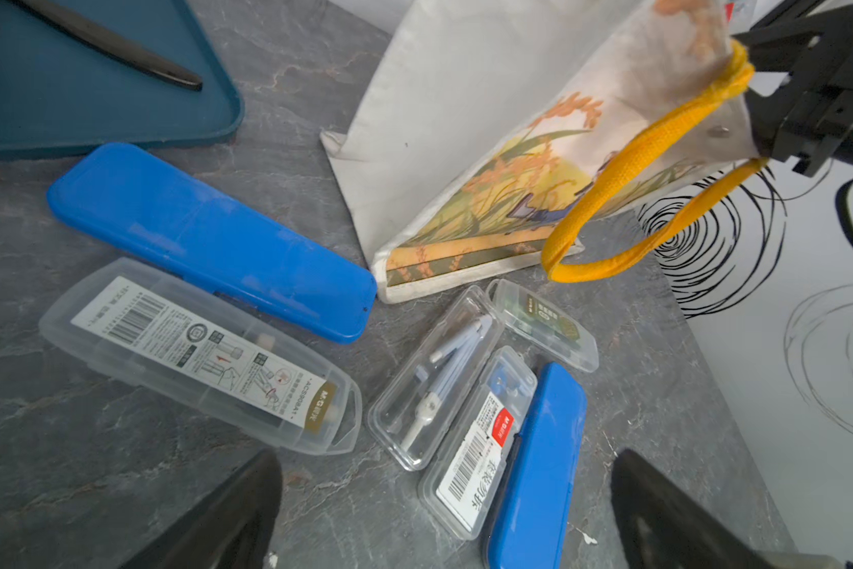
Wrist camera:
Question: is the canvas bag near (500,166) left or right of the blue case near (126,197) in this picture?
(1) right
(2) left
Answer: 1

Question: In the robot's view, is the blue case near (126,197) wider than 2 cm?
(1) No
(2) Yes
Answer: 2

